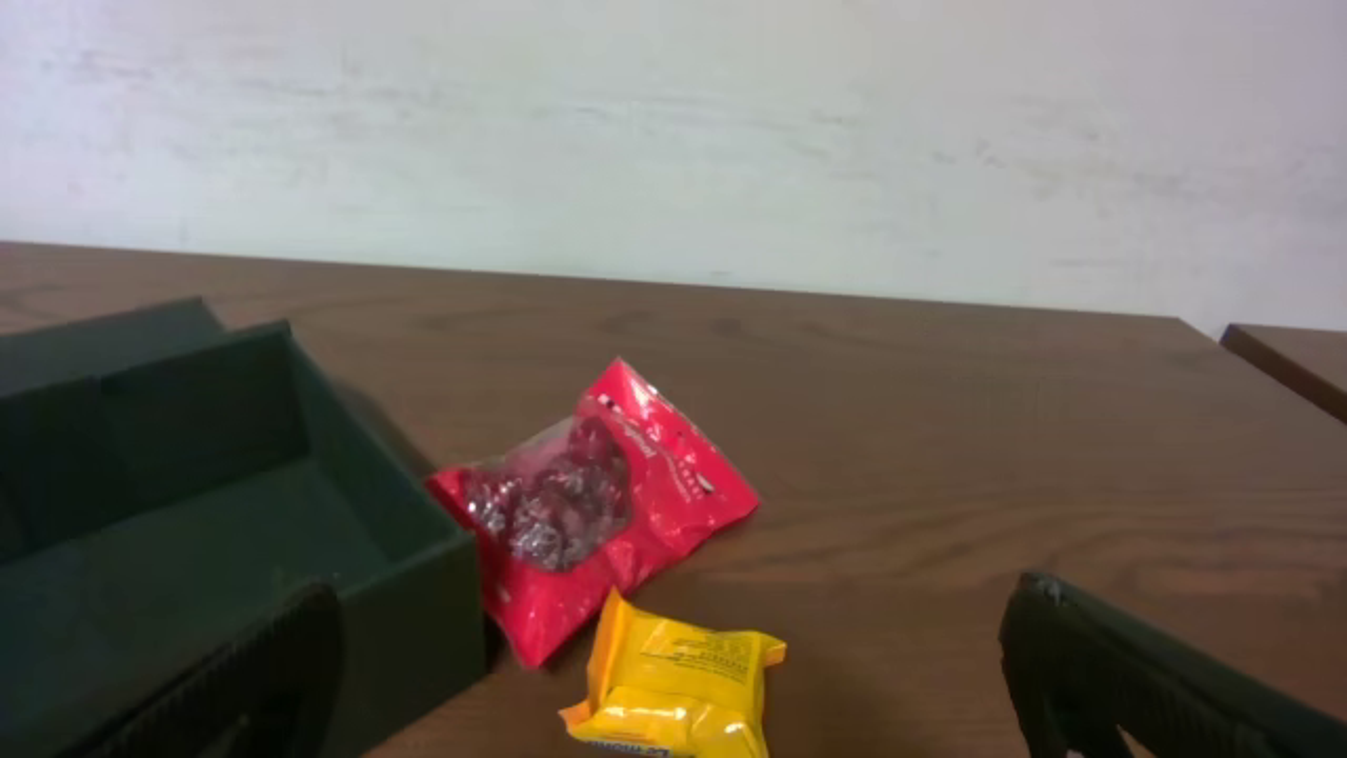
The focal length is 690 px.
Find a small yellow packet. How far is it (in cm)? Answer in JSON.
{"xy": [670, 706], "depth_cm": 24.1}
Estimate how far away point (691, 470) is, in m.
0.349
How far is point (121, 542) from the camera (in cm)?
30.9
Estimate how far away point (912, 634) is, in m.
0.307
